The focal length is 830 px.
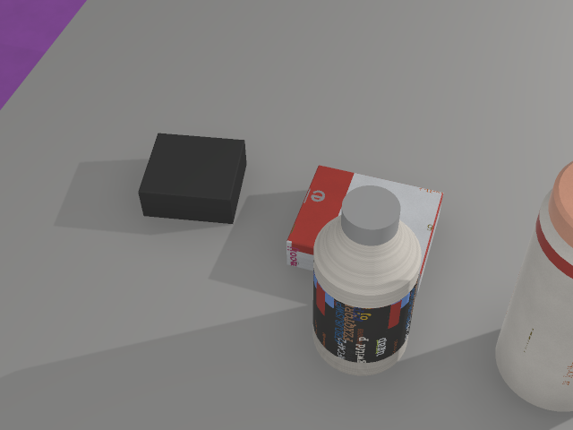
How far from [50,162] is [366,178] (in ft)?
0.774

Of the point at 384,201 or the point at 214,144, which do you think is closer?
the point at 384,201

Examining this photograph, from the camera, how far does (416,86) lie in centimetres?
66.5

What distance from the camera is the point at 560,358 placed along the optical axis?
17.09 inches

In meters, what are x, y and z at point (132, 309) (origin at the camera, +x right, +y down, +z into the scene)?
(-0.099, 0.060, 0.531)

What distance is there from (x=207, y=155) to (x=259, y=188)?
0.045m

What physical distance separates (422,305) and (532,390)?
3.57 inches

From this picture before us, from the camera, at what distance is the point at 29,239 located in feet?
1.871

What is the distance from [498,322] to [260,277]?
15.3 centimetres

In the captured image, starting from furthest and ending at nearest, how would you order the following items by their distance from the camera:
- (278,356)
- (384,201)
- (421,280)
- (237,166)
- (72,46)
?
(72,46)
(237,166)
(421,280)
(278,356)
(384,201)

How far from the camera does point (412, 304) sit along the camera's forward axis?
46.7 centimetres

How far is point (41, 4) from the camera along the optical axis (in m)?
1.915

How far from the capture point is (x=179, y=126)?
0.640m

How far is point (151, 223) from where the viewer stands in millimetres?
578

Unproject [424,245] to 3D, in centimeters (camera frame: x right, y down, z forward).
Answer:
(8.8, 1.9, 52.8)

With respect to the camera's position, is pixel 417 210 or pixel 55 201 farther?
pixel 55 201

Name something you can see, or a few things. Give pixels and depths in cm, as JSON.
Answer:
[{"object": "box", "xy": [193, 178], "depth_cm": 56.8}, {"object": "bottle", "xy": [364, 283], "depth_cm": 43.2}]

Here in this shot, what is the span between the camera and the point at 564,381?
17.63 inches
